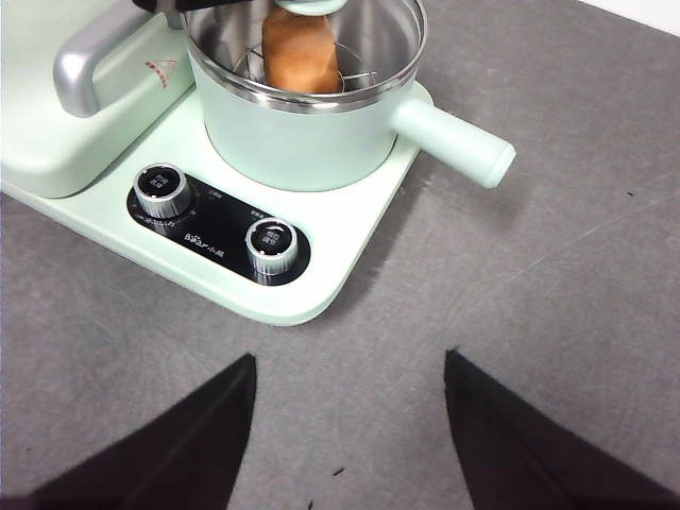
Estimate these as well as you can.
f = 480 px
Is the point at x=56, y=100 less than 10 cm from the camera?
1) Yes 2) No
2)
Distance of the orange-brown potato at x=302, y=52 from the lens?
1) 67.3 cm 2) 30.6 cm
2)
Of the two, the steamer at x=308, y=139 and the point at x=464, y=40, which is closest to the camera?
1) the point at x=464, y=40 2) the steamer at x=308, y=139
2)
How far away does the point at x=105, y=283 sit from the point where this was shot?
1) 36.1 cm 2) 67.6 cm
1)
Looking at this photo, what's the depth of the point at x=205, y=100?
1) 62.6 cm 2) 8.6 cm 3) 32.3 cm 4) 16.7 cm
3)
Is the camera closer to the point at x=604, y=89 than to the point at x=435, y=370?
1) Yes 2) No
2)
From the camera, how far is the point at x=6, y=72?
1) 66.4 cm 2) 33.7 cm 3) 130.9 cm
2)
